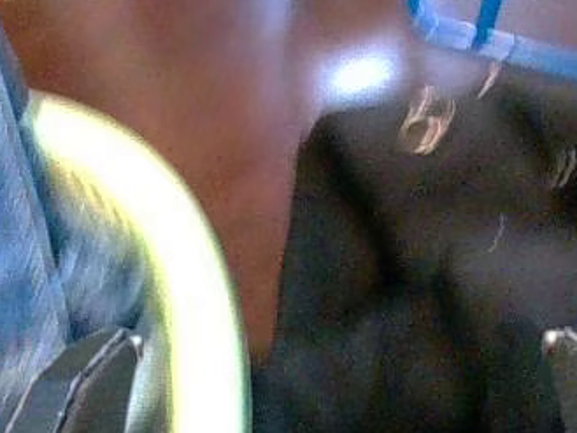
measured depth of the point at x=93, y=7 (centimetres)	48
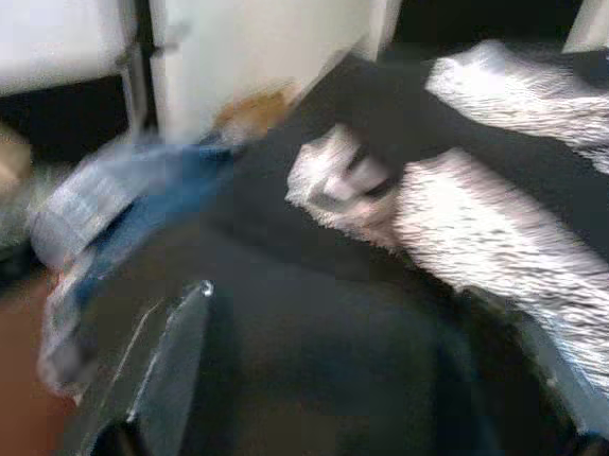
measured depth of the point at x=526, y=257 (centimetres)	12
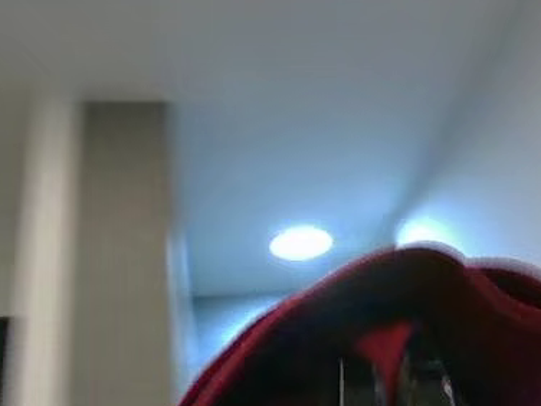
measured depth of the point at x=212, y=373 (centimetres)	9
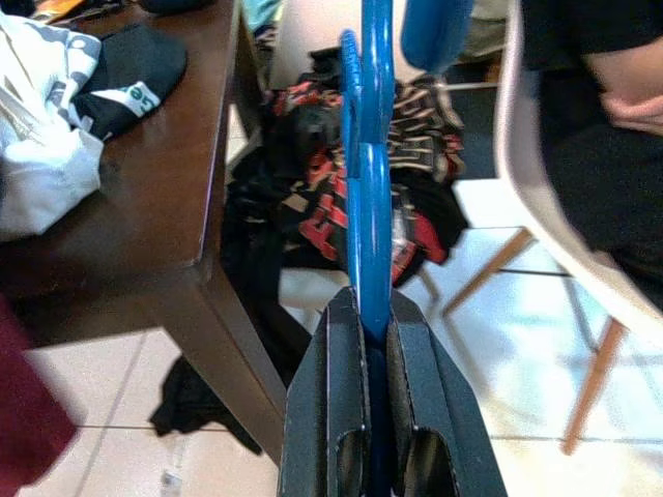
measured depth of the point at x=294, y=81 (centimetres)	87
